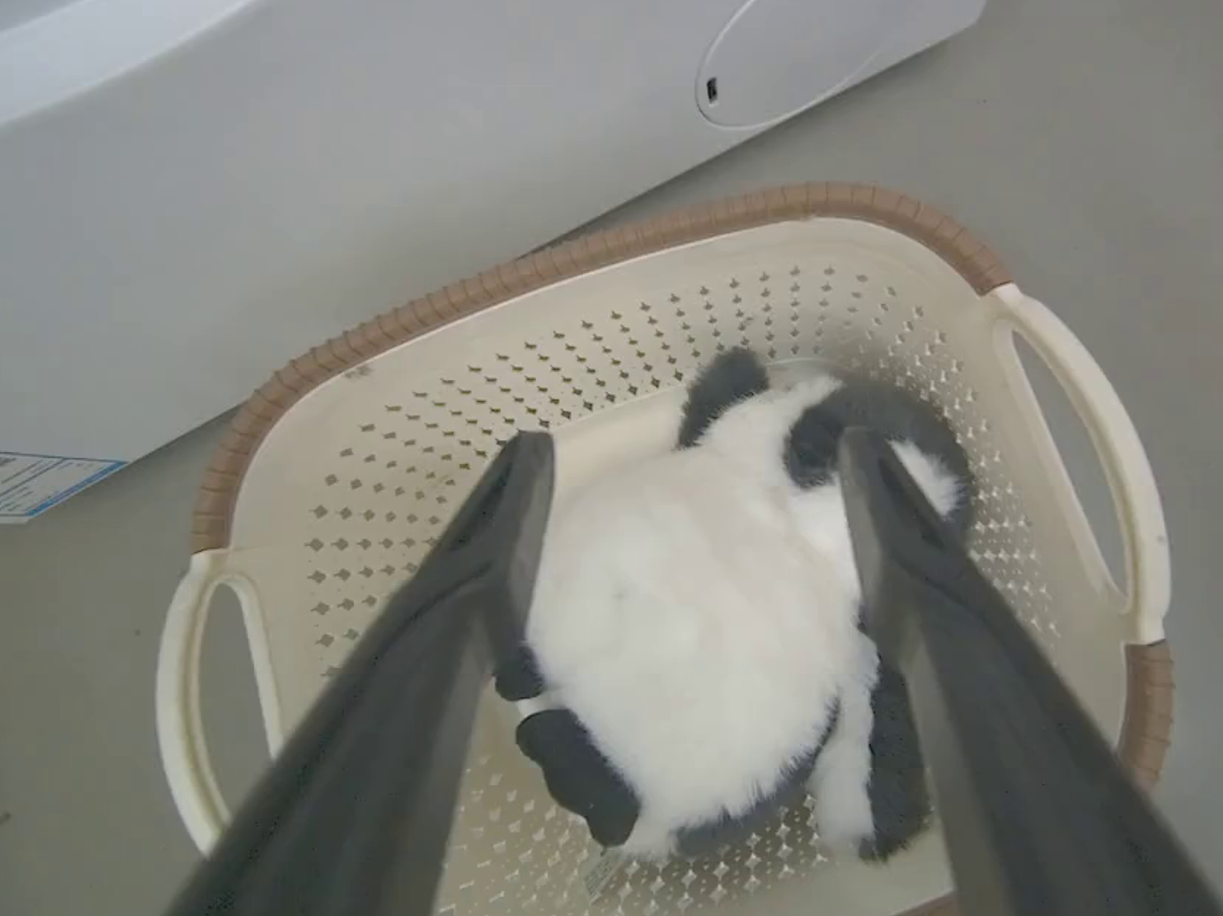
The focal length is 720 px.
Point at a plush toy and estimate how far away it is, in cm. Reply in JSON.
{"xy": [703, 605], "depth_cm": 25.0}
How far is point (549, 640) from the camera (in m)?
0.258
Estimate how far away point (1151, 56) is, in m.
0.397
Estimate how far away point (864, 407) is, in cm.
28.9
